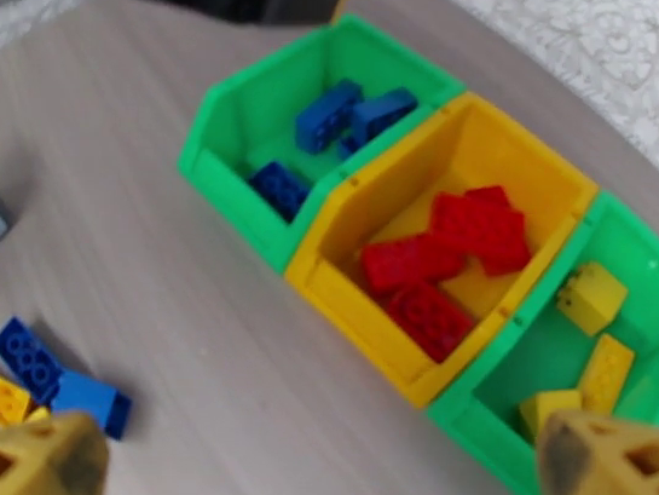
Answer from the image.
Question: Can I get the width of the red lego at x=393, y=265?
A) 7 cm
B) 3 cm
C) 5 cm
D) 11 cm
Answer: B)

Question: How long is the red lego at x=393, y=265 physically?
A) 2 cm
B) 3 cm
C) 6 cm
Answer: C)

Question: What is the distance between the camera and the yellow square brick at x=611, y=360?
A) 50 cm
B) 18 cm
C) 30 cm
Answer: C)

Question: Of the yellow lego at x=591, y=298 and the yellow bin at x=470, y=144, which has the smaller depth?
A) the yellow bin
B) the yellow lego
Answer: B)

Question: How far away from the viewer does the red lego at x=393, y=265 sit?
A) 59 cm
B) 106 cm
C) 190 cm
D) 33 cm
Answer: D)

